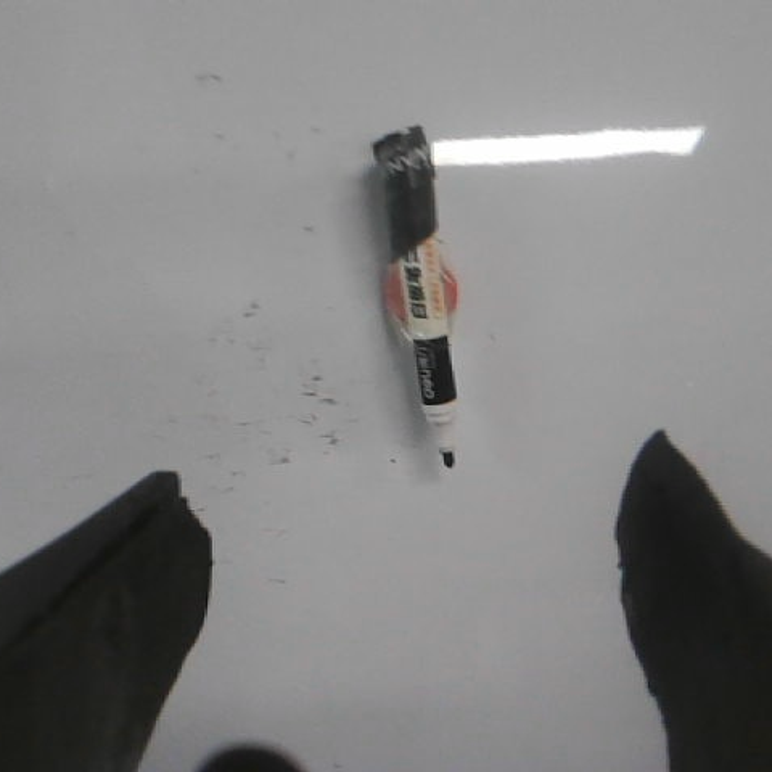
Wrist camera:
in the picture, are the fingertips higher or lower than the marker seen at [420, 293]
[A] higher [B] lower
B
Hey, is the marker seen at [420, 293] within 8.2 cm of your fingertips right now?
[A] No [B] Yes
A
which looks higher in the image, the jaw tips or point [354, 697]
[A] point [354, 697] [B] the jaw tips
B
